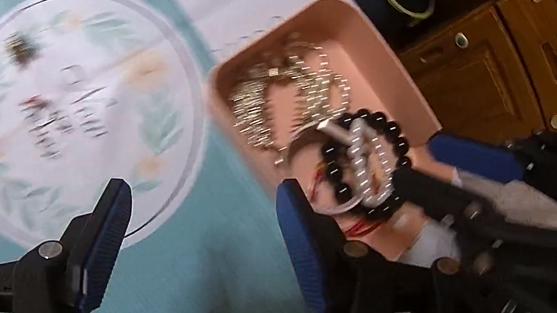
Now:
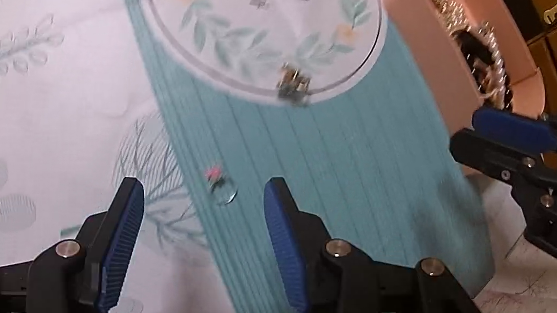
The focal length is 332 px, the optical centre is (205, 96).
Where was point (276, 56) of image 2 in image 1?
[73, 210]
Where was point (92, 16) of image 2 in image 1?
out of view
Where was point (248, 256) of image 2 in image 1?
out of view
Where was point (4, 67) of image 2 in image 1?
out of view
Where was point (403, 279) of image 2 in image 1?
on the gripper
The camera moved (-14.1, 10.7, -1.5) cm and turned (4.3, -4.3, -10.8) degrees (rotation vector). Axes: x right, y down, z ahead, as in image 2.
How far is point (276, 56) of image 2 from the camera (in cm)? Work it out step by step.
In image 1: (73, 210)
Lens distortion: too large to triangulate
Depth by eye: about 22.6 cm
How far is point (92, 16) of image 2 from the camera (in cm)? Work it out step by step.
In image 1: out of view, so can't triangulate
Depth by eye: about 22.2 cm
